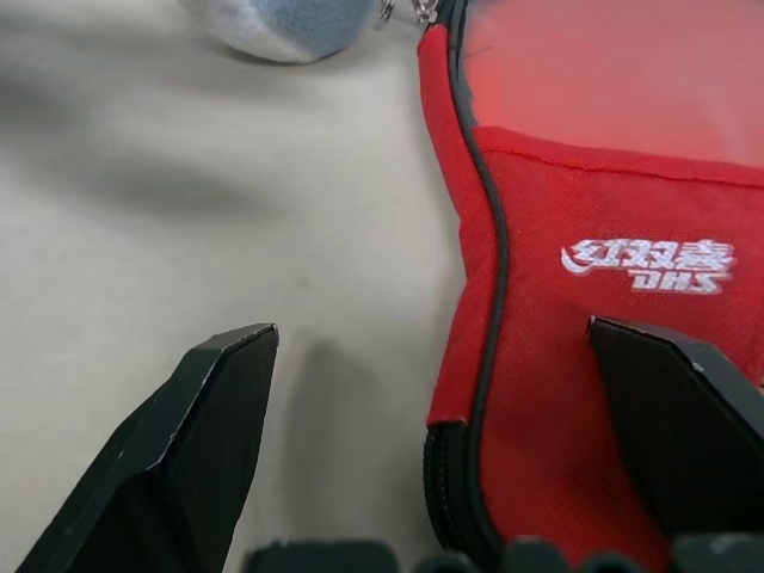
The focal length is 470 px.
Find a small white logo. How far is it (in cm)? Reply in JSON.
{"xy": [647, 266], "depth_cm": 11.2}
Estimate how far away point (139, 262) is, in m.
0.126
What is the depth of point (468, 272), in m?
0.118
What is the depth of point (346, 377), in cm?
11.0
